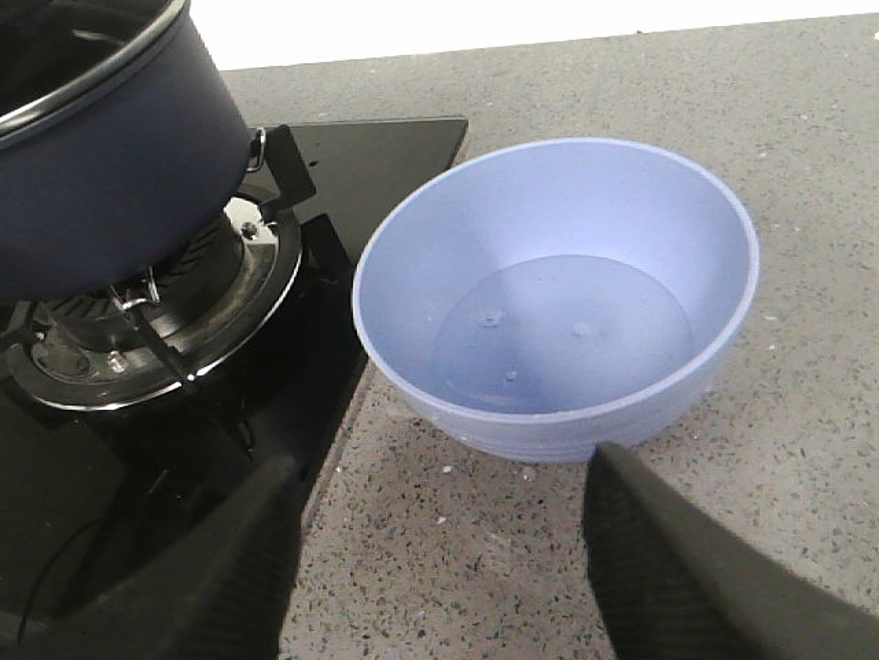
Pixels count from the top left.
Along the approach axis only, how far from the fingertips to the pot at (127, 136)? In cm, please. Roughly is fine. 19 cm or so.
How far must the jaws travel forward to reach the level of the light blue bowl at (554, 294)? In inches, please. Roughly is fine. About 8 in.
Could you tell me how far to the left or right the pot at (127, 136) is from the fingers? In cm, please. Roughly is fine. Close to 13 cm left.
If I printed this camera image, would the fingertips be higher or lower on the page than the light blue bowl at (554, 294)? The fingertips are lower in the camera image.
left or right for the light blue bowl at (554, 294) Looks like right.
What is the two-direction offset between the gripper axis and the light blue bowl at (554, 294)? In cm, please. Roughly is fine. Move the gripper 5 cm right and 3 cm down.
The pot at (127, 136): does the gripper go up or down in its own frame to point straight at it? In the gripper's own frame, the vertical direction toward the pot at (127, 136) is up.
